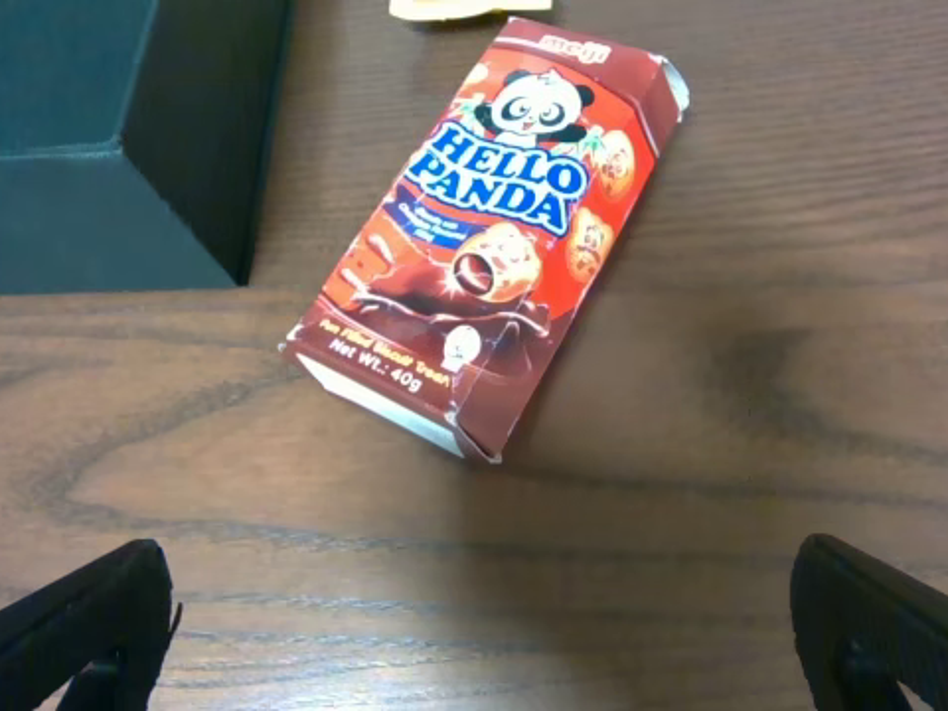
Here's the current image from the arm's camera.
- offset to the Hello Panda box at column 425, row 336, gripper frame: 1.3 cm to the left, 0.2 cm up, 9.1 cm forward
